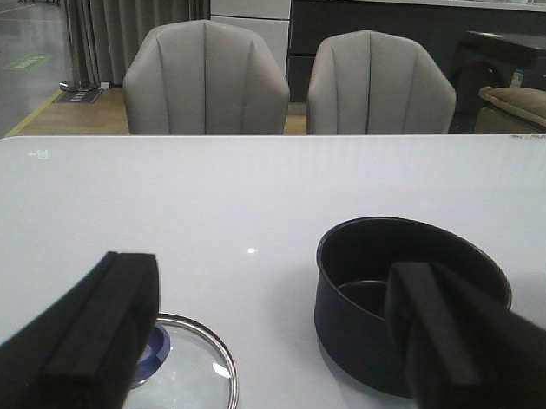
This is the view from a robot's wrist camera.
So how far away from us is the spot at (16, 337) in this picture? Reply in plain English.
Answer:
Roughly 0.073 metres from the viewpoint.
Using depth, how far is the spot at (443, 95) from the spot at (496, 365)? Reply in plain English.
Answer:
~1.330 metres
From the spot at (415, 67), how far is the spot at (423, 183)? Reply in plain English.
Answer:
0.698 metres or so.
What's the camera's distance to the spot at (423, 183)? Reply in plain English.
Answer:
It's 0.746 metres away.
